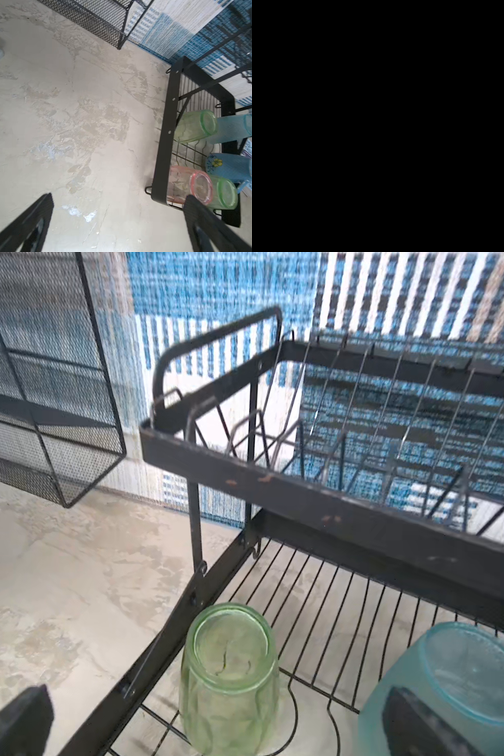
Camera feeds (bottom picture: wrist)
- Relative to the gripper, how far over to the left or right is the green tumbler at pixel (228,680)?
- 7 millimetres to the right
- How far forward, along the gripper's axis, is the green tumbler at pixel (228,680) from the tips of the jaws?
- 96 millimetres
